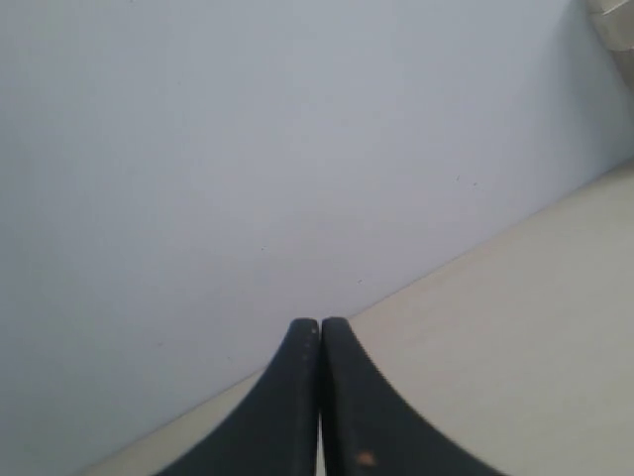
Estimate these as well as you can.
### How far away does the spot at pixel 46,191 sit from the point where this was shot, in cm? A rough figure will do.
About 67 centimeters

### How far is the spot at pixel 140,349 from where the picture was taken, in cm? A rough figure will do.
About 75 centimeters

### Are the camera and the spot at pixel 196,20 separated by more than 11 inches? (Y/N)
Y

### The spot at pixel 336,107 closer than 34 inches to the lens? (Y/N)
Y

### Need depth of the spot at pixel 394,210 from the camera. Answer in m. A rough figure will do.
About 0.66 meters

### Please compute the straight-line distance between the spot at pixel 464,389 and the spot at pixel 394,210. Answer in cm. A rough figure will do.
About 26 centimeters

